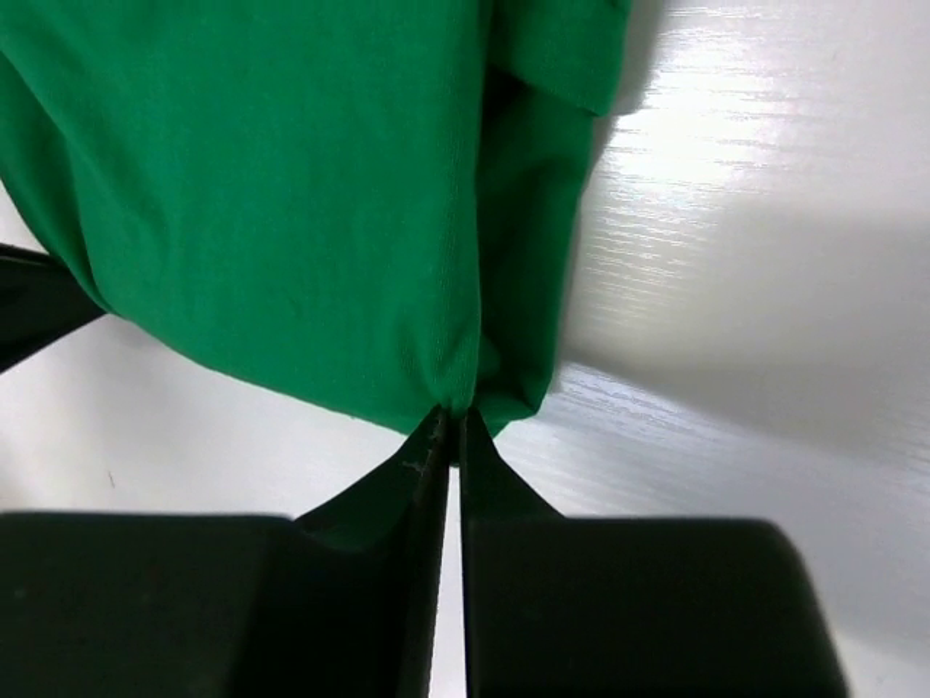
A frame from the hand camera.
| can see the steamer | False. |
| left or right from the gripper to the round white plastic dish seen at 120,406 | No round white plastic dish visible. |
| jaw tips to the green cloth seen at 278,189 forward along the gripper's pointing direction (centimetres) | 4.7 |
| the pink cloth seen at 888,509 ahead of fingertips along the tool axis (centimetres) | Not visible. |
